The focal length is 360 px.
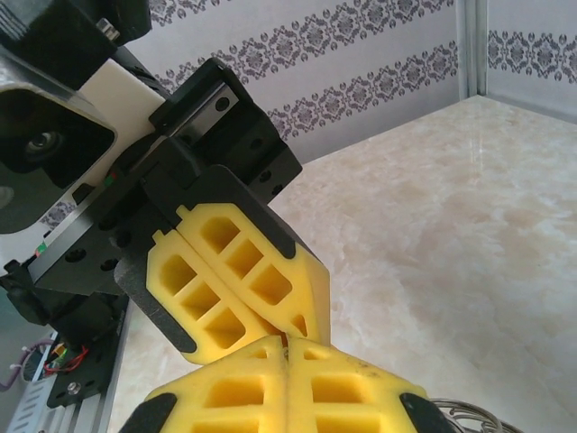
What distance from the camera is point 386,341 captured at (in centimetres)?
33.8

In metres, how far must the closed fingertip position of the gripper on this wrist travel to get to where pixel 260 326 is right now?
0.019

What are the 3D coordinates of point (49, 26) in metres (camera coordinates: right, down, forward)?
(-0.050, -0.040, 0.073)

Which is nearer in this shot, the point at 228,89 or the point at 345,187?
the point at 228,89

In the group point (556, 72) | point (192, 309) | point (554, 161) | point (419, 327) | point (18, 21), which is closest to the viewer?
point (18, 21)

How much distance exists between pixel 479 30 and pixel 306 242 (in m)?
0.562

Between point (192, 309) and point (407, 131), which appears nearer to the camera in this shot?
point (192, 309)

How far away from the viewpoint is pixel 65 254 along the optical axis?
0.119m

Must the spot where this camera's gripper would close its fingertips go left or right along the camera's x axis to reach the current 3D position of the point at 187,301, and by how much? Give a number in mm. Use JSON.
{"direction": "left", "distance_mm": 33}

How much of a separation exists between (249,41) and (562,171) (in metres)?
0.524

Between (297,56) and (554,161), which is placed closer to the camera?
(554,161)

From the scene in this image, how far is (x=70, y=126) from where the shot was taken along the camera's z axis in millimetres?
88

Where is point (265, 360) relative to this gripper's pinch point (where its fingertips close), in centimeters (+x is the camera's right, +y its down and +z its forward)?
(-0.6, -0.5, -1.7)

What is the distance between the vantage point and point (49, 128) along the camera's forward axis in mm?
83

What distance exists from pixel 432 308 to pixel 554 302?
104mm

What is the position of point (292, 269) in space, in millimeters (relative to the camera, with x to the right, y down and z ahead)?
(1, 15, 110)

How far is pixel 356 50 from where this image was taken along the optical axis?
2.222ft

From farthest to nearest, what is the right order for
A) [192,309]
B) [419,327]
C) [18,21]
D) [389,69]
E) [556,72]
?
[389,69]
[556,72]
[419,327]
[192,309]
[18,21]

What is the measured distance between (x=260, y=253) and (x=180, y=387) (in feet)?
0.181

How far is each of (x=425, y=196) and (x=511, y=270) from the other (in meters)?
0.169

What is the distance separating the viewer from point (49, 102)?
0.256 feet

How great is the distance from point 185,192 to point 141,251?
0.024 metres

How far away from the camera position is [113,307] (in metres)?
0.485

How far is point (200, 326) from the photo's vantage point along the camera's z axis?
11.0 centimetres

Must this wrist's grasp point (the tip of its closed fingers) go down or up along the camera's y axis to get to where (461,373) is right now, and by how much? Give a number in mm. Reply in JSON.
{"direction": "down", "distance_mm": 92}

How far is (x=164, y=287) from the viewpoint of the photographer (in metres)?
0.113

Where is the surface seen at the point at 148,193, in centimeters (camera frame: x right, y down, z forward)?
(-4.6, -0.9, 11.7)
